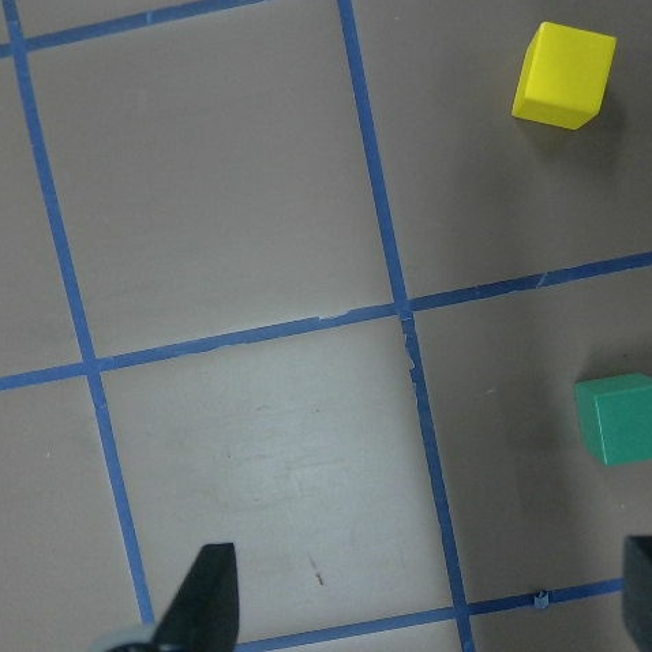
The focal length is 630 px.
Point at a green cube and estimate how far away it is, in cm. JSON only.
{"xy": [625, 416], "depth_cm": 42.3}
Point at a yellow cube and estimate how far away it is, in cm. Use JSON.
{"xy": [568, 62], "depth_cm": 40.0}
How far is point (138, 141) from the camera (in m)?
0.460
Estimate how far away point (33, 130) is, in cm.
46.1
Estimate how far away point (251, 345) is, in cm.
47.2
